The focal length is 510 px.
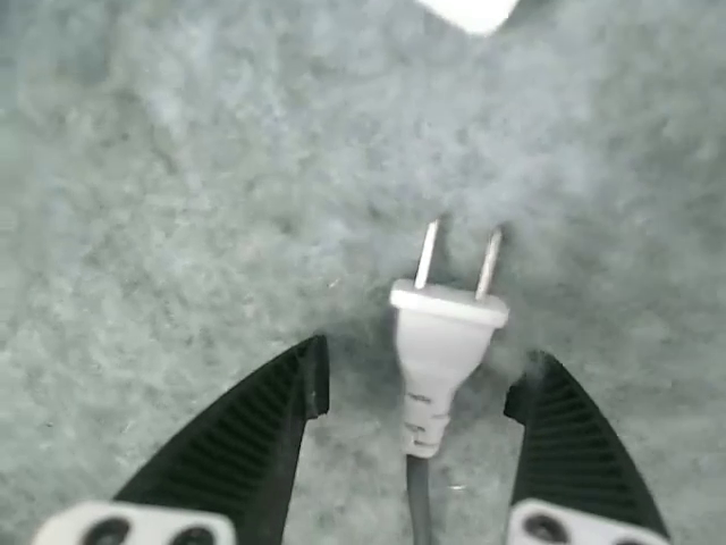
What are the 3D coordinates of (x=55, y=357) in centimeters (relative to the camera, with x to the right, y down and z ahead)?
(-7.7, 2.0, 12.4)

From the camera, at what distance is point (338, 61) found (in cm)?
9.8

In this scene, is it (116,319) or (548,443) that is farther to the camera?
(116,319)

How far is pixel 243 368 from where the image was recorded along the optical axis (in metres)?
0.127

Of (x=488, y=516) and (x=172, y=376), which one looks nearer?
(x=172, y=376)

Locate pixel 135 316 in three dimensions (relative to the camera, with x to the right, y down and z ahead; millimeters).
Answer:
(-56, 10, 120)

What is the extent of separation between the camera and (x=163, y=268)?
0.115 metres

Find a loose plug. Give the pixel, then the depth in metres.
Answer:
(448, 323), 0.114 metres

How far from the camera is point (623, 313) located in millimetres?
121

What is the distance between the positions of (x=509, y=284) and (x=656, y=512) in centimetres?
5.4

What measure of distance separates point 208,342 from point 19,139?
0.057 m

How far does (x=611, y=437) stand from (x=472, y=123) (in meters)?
0.065

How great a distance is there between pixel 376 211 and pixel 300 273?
0.023 meters

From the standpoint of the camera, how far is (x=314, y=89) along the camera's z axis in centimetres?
10.0

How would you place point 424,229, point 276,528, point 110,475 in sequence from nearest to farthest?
point 276,528
point 424,229
point 110,475

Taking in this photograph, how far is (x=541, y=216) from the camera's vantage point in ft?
0.365

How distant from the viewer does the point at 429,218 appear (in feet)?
0.365

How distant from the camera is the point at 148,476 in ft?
0.265
